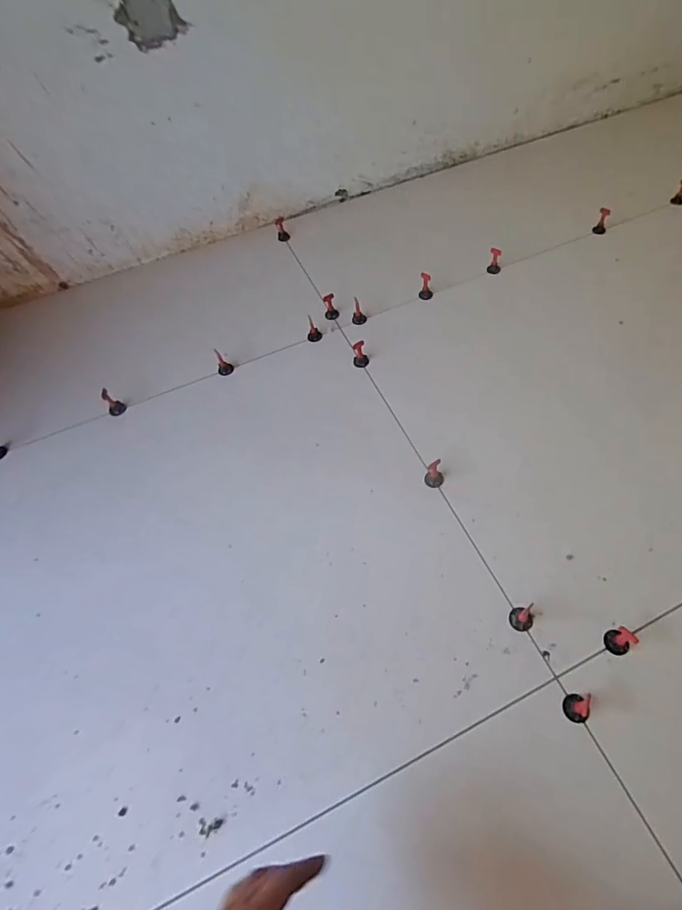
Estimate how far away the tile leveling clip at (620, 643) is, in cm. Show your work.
Endpoints: (602, 641), (639, 641)
Actual span ≈ 4.7 cm
Apparent span = 639 − 602 = 37 px
Focal length ≈ 470 px
Distance from the camera = focal length × actual span / apparent span = 470 × 4.7 / 37 = 59.7 cm
